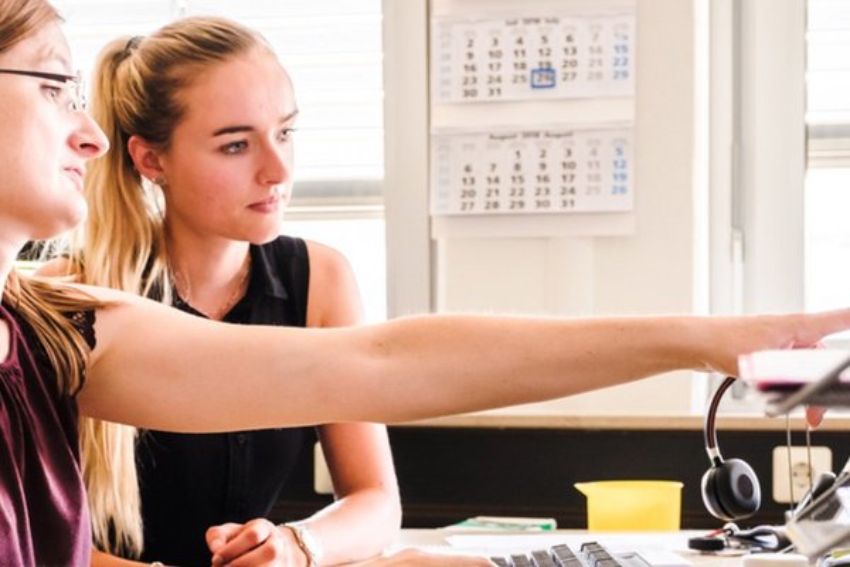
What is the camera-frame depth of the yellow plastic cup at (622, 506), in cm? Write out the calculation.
Opposite edges: (573, 485), (684, 485)
Real size parallel to the image plane ≈ 14.3 cm
Apparent size = 684 - 573 = 111 px
Focal length ≈ 1610 px
Depth = focal length · real size / apparent size = 1610 · 14.3 / 111 = 207.4 cm
